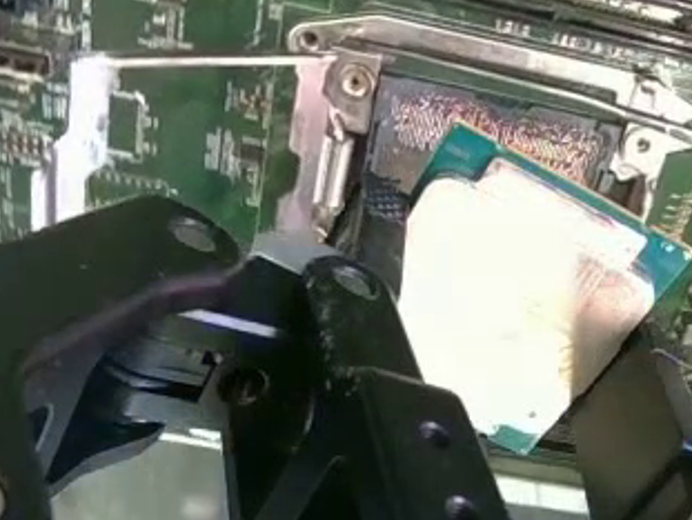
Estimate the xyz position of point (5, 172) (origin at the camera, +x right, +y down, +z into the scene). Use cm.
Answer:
(-8.6, -2.2, 23.8)

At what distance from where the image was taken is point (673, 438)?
0.12 meters

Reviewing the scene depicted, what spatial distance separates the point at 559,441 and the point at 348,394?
18.3 centimetres

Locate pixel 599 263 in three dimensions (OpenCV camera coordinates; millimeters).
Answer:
(40, 0, 136)

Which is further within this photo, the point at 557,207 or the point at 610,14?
the point at 610,14

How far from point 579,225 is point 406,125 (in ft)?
0.29

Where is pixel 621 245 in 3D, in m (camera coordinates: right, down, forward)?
(0.043, -0.002, 0.136)

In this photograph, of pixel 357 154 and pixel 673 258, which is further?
pixel 357 154

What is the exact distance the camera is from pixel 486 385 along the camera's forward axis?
15.0cm

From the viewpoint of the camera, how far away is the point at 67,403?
0.297 feet

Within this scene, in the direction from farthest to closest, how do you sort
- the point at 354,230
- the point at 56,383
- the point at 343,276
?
1. the point at 354,230
2. the point at 343,276
3. the point at 56,383

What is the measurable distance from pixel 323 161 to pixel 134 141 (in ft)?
0.16

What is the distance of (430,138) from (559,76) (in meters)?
0.03

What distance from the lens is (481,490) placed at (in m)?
0.08

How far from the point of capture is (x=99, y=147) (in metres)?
0.18

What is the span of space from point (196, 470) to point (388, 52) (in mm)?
129

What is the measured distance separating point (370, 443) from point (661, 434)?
2.41 inches

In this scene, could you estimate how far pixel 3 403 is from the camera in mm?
72

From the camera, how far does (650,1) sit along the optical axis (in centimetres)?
19.7

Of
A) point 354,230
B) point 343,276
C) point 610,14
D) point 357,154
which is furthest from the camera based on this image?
point 357,154

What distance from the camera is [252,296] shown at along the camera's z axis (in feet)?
0.36

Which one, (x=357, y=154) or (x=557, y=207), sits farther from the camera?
(x=357, y=154)

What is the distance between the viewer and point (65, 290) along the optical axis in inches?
3.48
